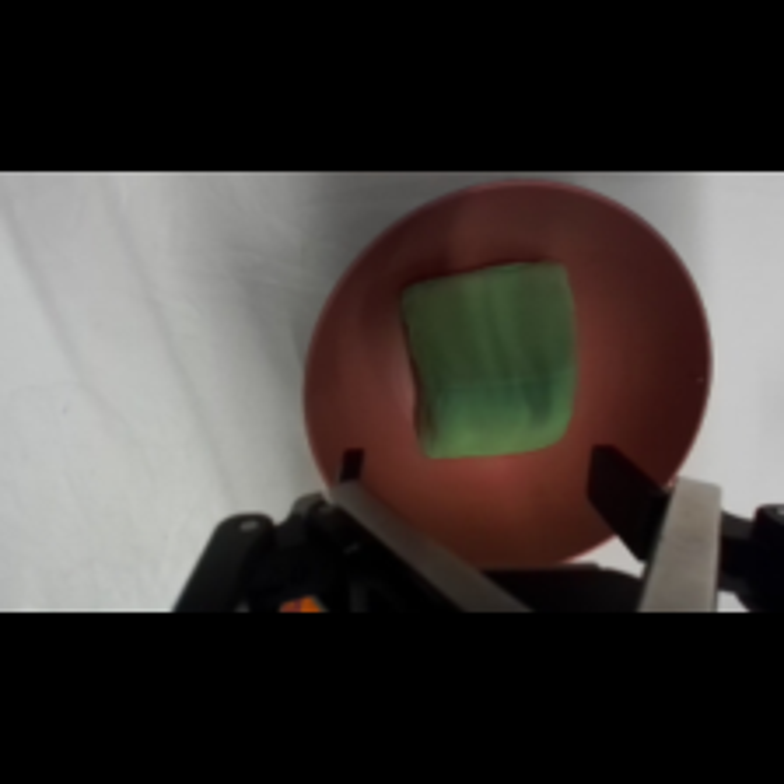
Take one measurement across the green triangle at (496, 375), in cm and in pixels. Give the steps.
Actual size ≈ 8.4 cm
Opposite edges: (481, 272), (508, 451)
Size in pixels = √((508 - 481)² + (451 - 272)²) = 181 px
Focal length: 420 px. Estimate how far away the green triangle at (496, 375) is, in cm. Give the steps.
Distance from the camera = focal length × actual size / size in pixels = 420 × 8.4 / 181 = 19.5 cm
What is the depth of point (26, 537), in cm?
24.8
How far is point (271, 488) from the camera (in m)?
0.248
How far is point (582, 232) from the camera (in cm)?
17.6
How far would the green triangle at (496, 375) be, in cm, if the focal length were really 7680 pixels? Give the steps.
Distance from the camera = focal length × actual size / size in pixels = 7680 × 8.4 / 181 = 356.4 cm
